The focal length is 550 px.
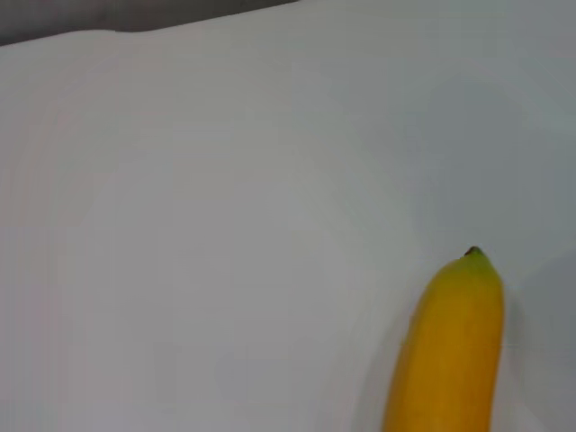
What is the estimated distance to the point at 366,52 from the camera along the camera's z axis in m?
0.43

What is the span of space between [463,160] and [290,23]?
0.20m

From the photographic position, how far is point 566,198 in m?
0.31

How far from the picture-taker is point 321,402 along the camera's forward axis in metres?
0.23

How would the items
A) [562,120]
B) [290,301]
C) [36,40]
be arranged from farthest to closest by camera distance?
[36,40], [562,120], [290,301]

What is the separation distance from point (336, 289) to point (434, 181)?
9.9 cm

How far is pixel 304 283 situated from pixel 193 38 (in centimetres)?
26.3

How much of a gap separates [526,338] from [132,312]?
184 mm

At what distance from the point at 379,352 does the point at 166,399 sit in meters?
0.10

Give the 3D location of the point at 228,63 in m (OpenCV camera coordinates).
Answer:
(-0.042, -0.120, 0.426)

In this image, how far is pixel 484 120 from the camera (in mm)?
363

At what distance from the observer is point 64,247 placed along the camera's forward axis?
30.4 centimetres

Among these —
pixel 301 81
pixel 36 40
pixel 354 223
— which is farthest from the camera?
pixel 36 40

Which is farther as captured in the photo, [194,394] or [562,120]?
[562,120]

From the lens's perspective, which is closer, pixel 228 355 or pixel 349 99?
pixel 228 355

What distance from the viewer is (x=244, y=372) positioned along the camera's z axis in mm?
244

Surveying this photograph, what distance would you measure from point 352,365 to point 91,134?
0.790ft

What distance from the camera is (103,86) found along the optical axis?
1.351ft

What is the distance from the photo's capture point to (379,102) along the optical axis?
385 mm

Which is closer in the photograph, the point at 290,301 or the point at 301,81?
the point at 290,301

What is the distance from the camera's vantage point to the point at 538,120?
1.181ft

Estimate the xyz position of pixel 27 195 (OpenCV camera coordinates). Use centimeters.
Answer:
(-15.5, -1.4, 33.6)

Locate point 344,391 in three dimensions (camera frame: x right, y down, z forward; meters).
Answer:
(0.027, 0.074, 0.235)
